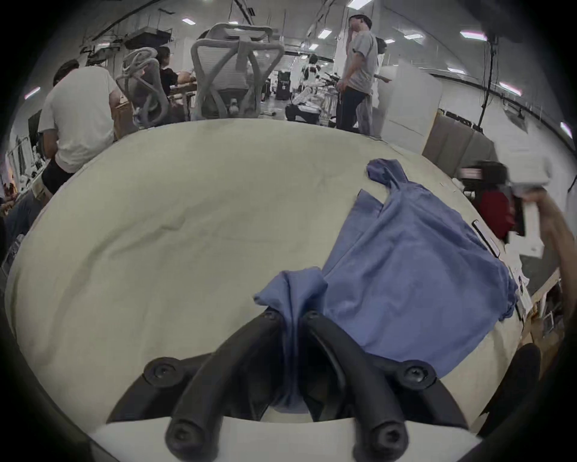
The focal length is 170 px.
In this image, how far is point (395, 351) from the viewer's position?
0.389 feet

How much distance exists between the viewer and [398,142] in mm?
2441

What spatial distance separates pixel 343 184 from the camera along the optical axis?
0.327m

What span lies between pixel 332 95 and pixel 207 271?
390.9 centimetres

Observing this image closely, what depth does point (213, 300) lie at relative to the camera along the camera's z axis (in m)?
0.141

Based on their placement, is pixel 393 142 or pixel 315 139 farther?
pixel 393 142

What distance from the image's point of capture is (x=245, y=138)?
0.470 m

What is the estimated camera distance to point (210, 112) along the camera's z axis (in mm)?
810

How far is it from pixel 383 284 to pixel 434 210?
0.282 metres

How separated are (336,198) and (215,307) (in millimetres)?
244

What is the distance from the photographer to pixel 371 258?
0.194 metres

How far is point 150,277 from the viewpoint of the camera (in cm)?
14.1

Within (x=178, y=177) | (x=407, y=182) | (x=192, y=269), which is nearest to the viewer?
(x=192, y=269)

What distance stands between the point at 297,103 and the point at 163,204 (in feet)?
12.123

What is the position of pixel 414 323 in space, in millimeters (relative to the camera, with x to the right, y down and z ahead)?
(140, 103, 139)

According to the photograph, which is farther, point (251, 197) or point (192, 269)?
point (251, 197)

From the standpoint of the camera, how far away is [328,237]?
21.7cm

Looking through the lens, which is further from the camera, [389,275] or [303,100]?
[303,100]

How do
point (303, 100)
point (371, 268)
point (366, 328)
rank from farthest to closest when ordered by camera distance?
point (303, 100)
point (371, 268)
point (366, 328)

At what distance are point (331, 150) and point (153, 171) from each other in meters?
0.489

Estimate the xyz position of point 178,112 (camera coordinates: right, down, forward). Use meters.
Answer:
(-0.828, -0.896, 0.900)

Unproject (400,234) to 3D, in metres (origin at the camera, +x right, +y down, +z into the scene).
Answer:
(0.176, 0.005, 0.235)

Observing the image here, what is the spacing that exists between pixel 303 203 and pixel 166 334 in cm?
24.1
